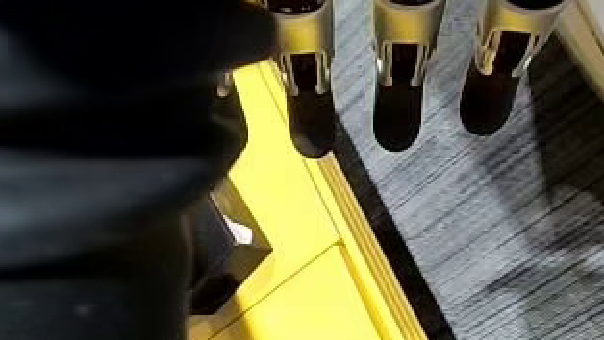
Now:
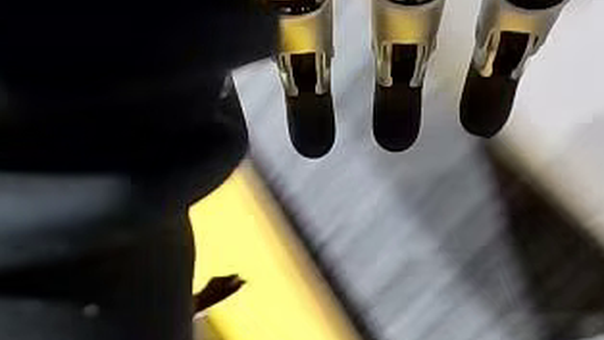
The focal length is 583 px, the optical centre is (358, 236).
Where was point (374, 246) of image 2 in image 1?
hidden
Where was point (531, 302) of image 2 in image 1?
[549, 200]
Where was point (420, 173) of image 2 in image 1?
[448, 52]
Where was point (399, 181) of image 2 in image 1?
hidden
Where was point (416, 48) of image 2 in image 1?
on the gripper
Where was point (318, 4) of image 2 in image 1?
on the gripper
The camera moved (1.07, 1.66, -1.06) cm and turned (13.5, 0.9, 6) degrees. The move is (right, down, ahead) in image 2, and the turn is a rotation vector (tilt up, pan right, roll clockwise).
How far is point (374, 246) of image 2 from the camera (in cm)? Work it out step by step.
Match in image 1: hidden, so can't triangulate
Depth by eye ≈ 73.1 cm
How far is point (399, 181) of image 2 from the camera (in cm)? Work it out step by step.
Match in image 1: hidden, so can't triangulate
Depth by eye ≈ 72.9 cm
